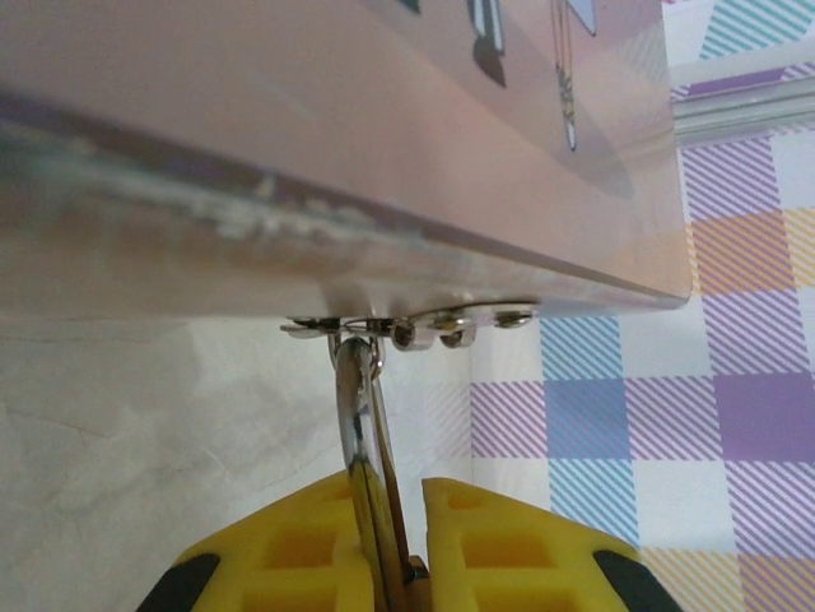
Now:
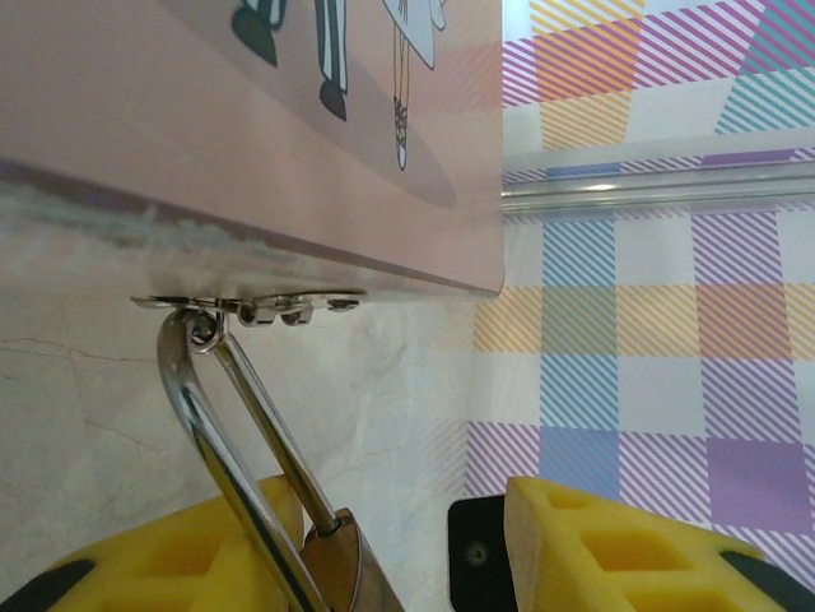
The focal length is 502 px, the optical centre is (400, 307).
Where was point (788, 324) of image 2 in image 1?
[790, 252]
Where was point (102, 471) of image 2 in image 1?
[38, 463]
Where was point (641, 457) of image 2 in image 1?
[648, 402]
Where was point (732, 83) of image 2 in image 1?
[715, 0]
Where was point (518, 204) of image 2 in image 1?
hidden
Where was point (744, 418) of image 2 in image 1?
[750, 353]
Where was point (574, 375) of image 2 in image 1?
[574, 326]
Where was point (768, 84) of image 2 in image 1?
out of view
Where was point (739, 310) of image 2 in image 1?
[737, 243]
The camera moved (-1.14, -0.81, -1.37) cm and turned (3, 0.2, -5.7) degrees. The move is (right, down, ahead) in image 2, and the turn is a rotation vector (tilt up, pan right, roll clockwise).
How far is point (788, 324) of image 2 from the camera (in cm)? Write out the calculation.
Same point in image 1: (790, 252)
Lens distortion: small
Without the rotation = (790, 252) rotated by (-3, -0.2, 5.7) degrees = (789, 317)
Parallax in y = 317 - 324 = -7 px, too small to triangulate
Depth ~ 54.5 cm
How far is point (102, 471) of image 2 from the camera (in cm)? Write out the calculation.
Same point in image 1: (38, 463)
Lens distortion: small
Without the rotation = (38, 463) rotated by (-3, -0.2, 5.7) degrees = (14, 455)
Parallax in x = 14 - 102 = -88 px
Pixels from centre = 14 - 400 = -386 px
Depth = (focal length * move right - pixels from centre * move ahead) / parallax = (502 * (-1.14) - (-386) * (-1.37)) / (-88) = (-572.28 - 528.82) / (-88) = -1101.1 / (-88) = 12.5 cm
